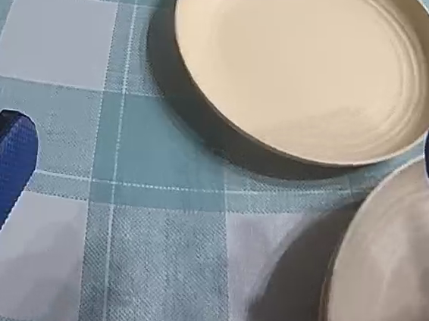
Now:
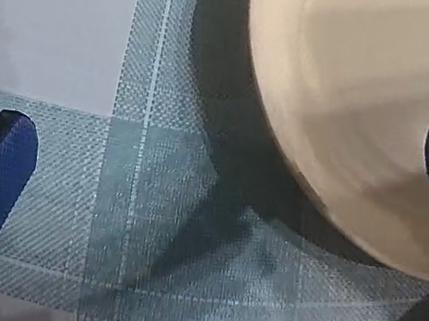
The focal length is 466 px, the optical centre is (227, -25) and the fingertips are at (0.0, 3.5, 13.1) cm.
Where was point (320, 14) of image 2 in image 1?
[225, 32]
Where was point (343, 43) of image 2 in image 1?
[242, 46]
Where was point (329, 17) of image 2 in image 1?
[231, 33]
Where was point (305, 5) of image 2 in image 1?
[214, 27]
